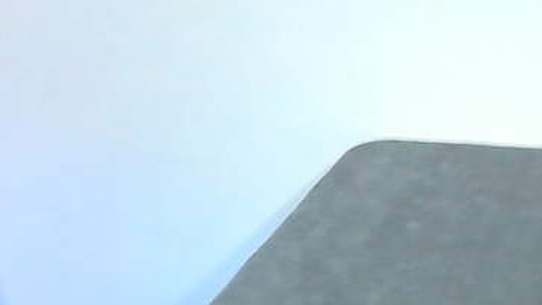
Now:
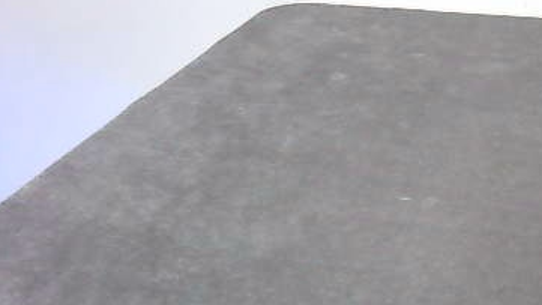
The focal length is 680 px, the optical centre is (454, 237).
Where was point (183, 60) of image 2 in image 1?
[279, 187]
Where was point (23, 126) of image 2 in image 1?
[143, 241]
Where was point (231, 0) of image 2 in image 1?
[321, 139]
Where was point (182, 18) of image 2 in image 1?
[279, 154]
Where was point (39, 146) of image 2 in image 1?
[156, 257]
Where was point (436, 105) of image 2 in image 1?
[495, 257]
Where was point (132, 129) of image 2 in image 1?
[249, 288]
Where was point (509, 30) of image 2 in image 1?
out of view
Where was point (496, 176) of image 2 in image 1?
out of view
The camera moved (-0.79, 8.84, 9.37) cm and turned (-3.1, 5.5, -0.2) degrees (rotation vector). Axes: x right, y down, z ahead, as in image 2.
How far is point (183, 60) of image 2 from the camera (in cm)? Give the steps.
Same point in image 1: (279, 187)
Lens distortion: small
With the camera's turn undone = (279, 187) rotated by (3.1, -5.5, 0.2) degrees = (206, 147)
Parallax in y = 147 - 60 = 87 px
Pixels from centre = 147 - 237 = -90 px
Depth = (focal length * move down - pixels from centre * move ahead) / parallax = (680 * 8.84 - (-90) * 9.37) / 87 = (6011.2 - (-843.3)) / 87 = 6854.5 / 87 = 78.8 cm
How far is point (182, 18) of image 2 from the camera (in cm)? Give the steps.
Same point in image 1: (279, 154)
Lens distortion: small
With the camera's turn undone = (279, 154) rotated by (3.1, -5.5, 0.2) degrees = (206, 112)
Parallax in y = 112 - 18 = 94 px
Pixels from centre = 112 - 237 = -125 px
Depth = (focal length * move down - pixels from centre * move ahead) / parallax = (680 * 8.84 - (-125) * 9.37) / 94 = (6011.2 - (-1171.25)) / 94 = 7182.45 / 94 = 76.4 cm
